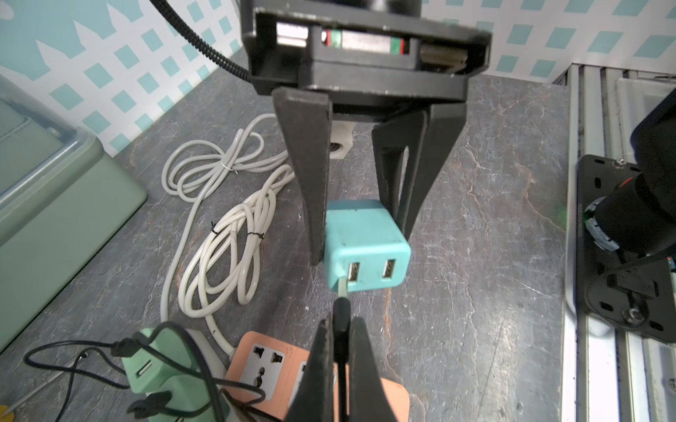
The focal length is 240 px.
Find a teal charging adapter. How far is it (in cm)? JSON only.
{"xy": [366, 248], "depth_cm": 10.8}
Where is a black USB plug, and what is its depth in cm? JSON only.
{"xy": [342, 311], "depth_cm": 9.3}
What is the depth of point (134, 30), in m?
0.456
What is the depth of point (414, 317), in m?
0.240
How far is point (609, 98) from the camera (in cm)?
35.6
